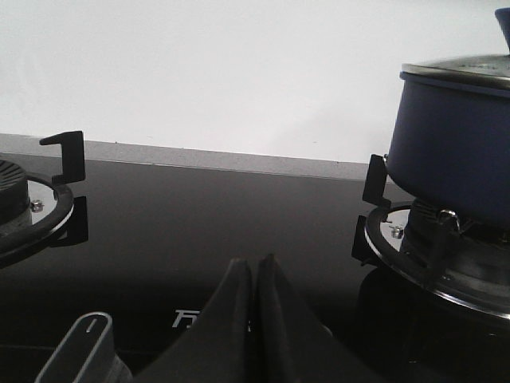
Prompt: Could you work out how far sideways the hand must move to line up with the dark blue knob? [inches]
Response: right 7.0

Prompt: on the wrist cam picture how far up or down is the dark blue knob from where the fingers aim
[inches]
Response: up 3.2

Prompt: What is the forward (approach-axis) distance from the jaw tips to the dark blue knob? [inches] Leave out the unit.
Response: 7.9

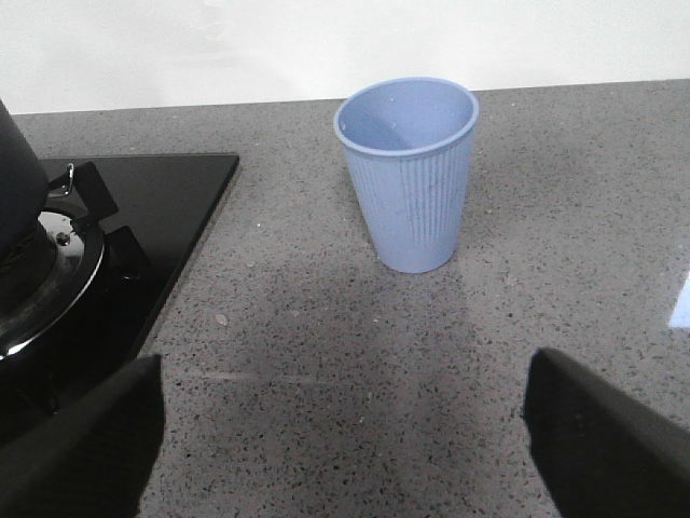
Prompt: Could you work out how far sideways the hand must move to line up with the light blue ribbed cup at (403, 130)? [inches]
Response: right 1.5

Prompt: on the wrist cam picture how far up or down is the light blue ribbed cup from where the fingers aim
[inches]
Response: up 0.9

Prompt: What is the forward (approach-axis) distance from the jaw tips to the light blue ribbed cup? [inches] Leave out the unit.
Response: 9.8

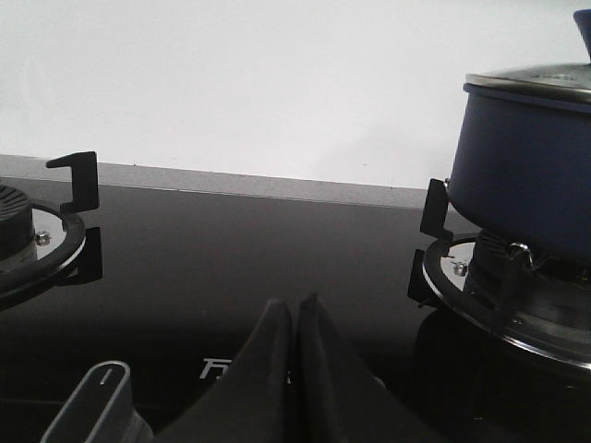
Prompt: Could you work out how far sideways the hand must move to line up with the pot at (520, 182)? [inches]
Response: right 5.2

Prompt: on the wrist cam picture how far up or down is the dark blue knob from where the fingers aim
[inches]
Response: up 3.2

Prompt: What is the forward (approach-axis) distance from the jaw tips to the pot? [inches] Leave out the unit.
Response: 6.1

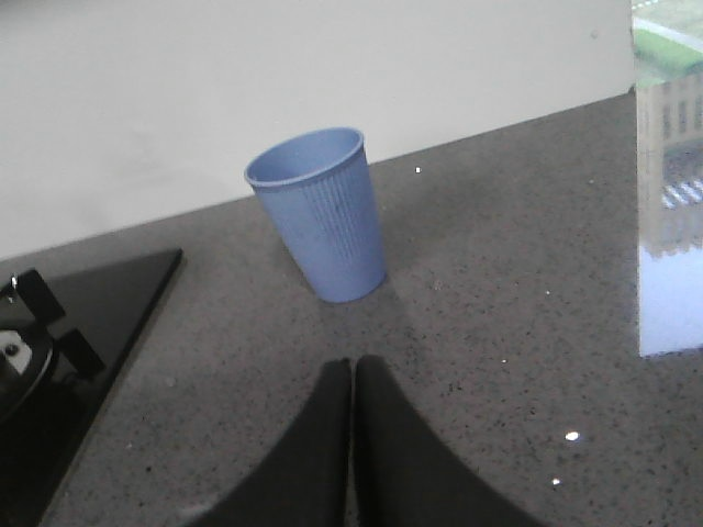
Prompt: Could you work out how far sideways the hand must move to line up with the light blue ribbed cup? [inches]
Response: left 0.9

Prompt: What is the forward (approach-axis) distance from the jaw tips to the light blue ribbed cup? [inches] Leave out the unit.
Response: 8.2

